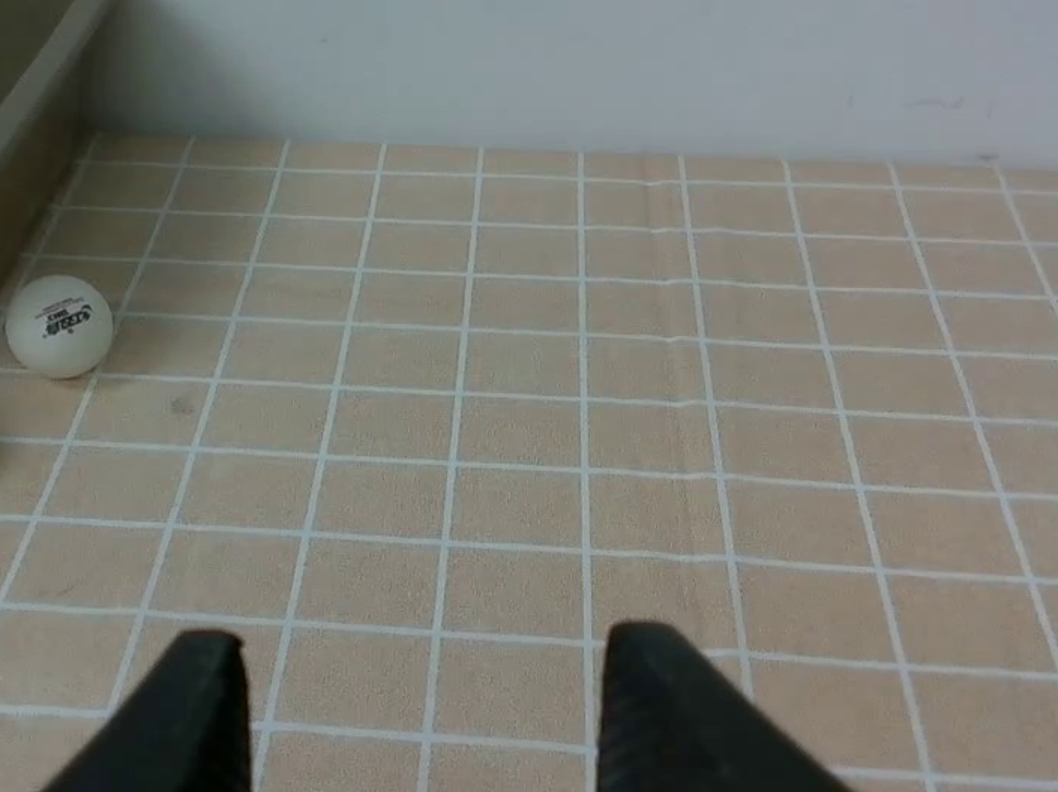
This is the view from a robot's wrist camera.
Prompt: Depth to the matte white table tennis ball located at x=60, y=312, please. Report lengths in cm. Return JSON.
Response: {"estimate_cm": 51.1}

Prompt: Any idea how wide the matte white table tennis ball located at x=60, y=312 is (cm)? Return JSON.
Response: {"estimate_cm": 3.9}

